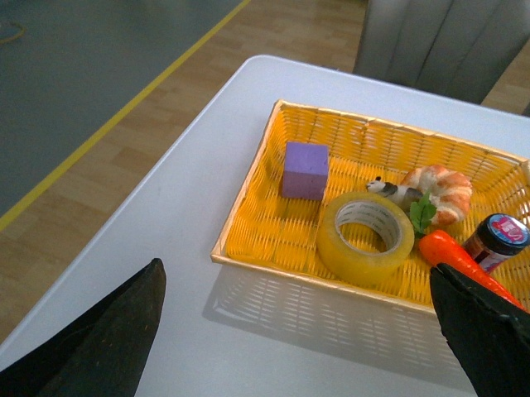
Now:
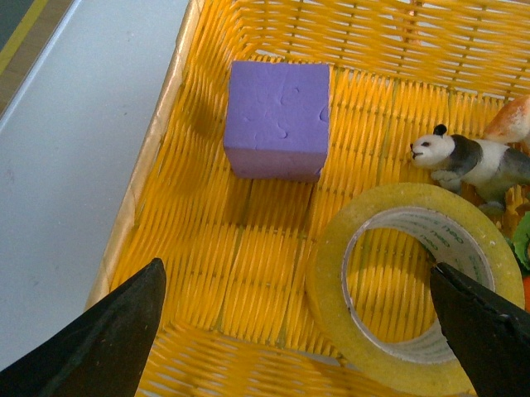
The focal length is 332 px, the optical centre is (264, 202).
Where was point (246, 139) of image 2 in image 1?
[293, 168]
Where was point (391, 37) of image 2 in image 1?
[355, 142]
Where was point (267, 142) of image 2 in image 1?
[302, 170]
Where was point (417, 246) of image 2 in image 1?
[372, 232]
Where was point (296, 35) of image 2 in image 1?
[311, 138]
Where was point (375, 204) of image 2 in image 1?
[349, 198]
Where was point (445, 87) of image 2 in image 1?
[382, 167]
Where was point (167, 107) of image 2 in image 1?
[260, 155]
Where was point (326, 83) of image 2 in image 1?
[326, 152]
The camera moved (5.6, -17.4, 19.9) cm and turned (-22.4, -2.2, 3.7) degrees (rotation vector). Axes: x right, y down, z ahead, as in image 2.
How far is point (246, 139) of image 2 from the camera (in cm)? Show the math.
Match in image 1: (293, 168)
Lens distortion: small
Without the rotation = (293, 168) rotated by (22.4, 2.2, -3.7) degrees = (304, 21)
Shift in y = 21 − 139 = -118 px
Pixels from centre = 21 − 202 = -181 px
Depth = (focal length × move down − pixels from centre × move ahead) ÷ shift = (332 × (-17.4) − (-181) × 19.9) ÷ (-118) = (-5776.8 − (-3601.9)) ÷ (-118) = -2174.9 ÷ (-118) = 18.4 cm
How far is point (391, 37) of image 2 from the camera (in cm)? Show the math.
Match in image 1: (355, 142)
Lens distortion: small
Without the rotation = (355, 142) rotated by (22.4, 2.2, -3.7) degrees = (377, -20)
Shift in y = -20 − 37 = -57 px
Pixels from centre = -20 − 202 = -222 px
Depth = (focal length × move down − pixels from centre × move ahead) ÷ shift = (332 × (-17.4) − (-222) × 19.9) ÷ (-57) = (-5776.8 − (-4417.8)) ÷ (-57) = -1359 ÷ (-57) = 23.8 cm
